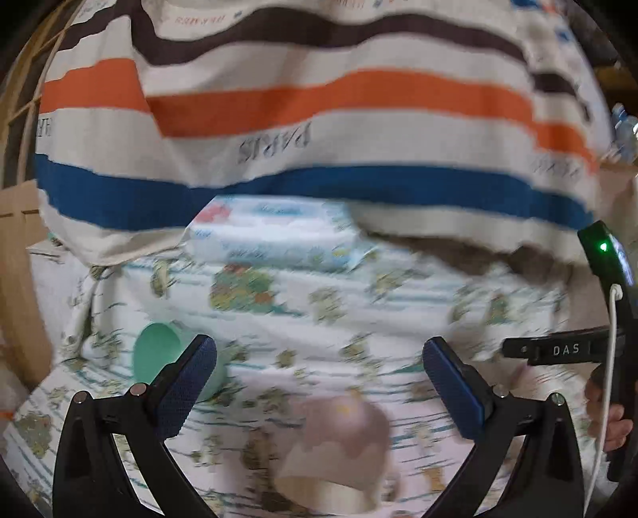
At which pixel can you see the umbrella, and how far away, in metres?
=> I can't find the umbrella in this picture.
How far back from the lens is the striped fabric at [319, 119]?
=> ~0.287 m
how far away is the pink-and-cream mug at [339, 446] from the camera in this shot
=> ~0.136 m
